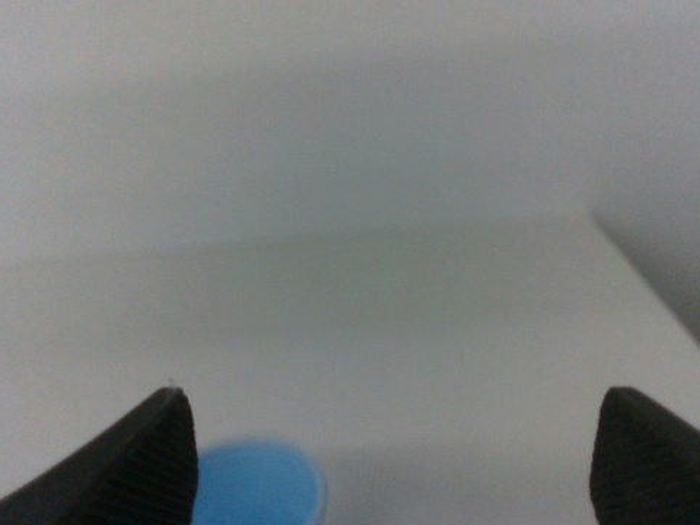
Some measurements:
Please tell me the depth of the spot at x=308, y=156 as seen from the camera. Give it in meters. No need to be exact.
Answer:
~0.62 meters.
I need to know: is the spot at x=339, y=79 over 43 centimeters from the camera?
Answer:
Yes.
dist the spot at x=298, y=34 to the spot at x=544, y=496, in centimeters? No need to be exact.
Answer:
~42 centimeters.
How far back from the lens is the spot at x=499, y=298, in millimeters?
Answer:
~524 millimeters.
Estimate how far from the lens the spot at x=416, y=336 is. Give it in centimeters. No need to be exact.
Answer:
~49 centimeters.
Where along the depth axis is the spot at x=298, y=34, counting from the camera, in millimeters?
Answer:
~576 millimeters.
